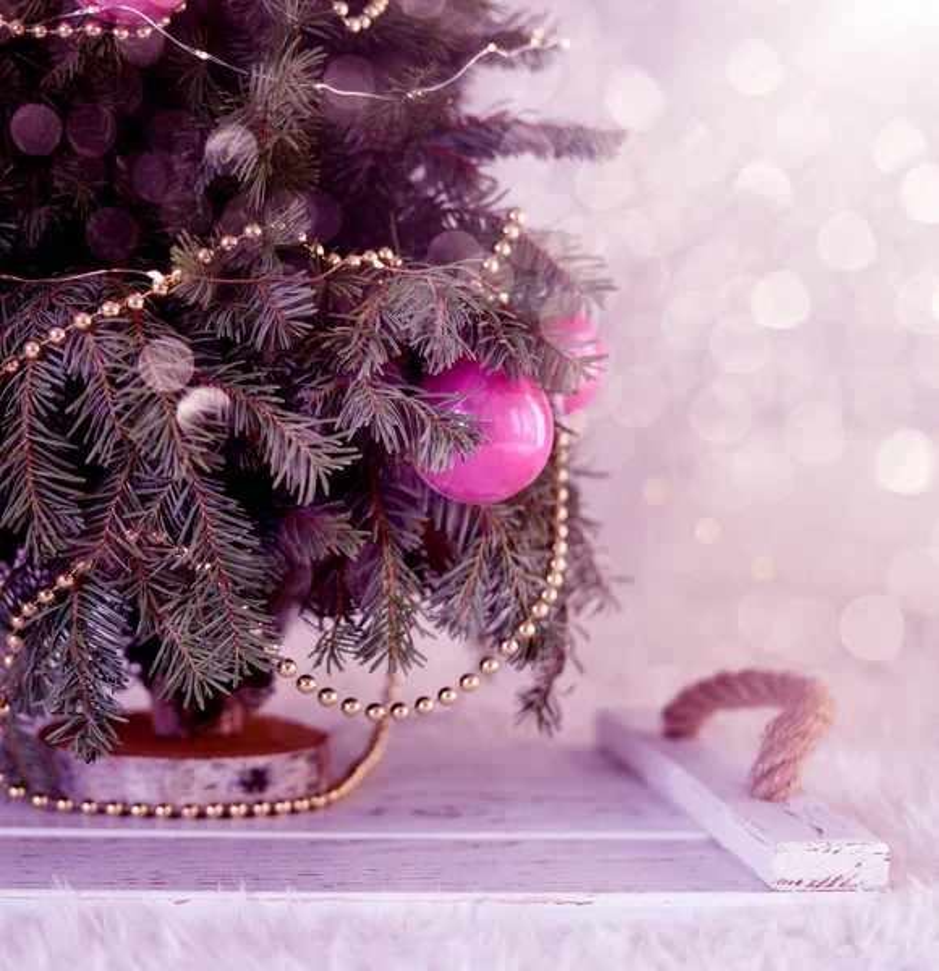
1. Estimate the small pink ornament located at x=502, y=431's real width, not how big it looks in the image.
6.1 centimeters wide.
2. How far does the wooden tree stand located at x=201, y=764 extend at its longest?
My estimate is 13.5 centimeters.
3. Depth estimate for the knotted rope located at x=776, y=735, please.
78.5 centimeters, roughly.
